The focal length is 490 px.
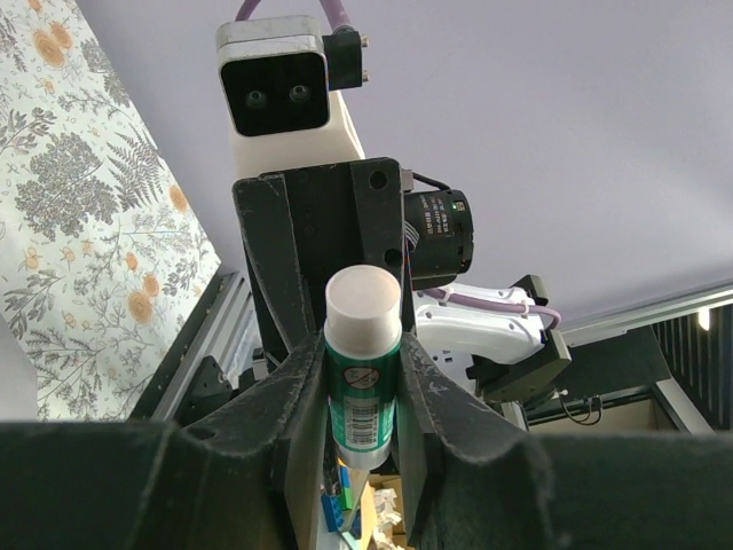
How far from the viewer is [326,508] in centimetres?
88.6

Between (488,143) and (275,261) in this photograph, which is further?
(488,143)

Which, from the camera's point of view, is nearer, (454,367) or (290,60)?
(290,60)

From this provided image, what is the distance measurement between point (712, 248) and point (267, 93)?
85.4 centimetres

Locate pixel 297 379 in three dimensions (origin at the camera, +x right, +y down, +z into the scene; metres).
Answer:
(-0.014, 0.022, 0.102)

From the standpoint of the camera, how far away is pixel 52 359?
431 millimetres

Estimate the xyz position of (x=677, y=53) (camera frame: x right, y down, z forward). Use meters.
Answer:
(0.415, -0.296, 0.653)

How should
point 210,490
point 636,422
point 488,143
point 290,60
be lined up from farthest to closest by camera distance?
1. point 636,422
2. point 488,143
3. point 290,60
4. point 210,490

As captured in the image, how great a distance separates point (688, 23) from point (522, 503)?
2.617 feet

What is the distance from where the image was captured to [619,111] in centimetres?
69.6

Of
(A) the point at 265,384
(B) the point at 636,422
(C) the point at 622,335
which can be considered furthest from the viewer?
(B) the point at 636,422

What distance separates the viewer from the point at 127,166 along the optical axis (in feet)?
2.05

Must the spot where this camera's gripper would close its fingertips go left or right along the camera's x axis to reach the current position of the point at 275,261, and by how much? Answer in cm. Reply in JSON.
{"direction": "left", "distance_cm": 3.4}

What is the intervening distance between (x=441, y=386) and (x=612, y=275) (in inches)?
33.04

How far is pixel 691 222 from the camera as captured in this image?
778mm

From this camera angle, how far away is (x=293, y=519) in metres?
0.08

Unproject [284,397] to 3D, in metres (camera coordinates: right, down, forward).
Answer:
(-0.015, 0.023, 0.092)

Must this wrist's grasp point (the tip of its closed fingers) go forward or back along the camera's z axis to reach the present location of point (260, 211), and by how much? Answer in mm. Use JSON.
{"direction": "forward", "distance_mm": 50}

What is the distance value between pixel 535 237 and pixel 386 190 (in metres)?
0.66

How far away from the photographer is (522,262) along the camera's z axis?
830mm

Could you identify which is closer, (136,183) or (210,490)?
(210,490)

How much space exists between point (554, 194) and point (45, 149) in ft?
2.21

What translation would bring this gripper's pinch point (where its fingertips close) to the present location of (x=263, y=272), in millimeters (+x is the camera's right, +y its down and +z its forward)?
(-38, -21, 44)

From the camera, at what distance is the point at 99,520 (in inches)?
1.21

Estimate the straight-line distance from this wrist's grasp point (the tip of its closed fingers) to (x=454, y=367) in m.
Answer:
0.39

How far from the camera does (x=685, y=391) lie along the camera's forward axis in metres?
4.57

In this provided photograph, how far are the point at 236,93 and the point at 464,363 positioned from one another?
1.268 ft
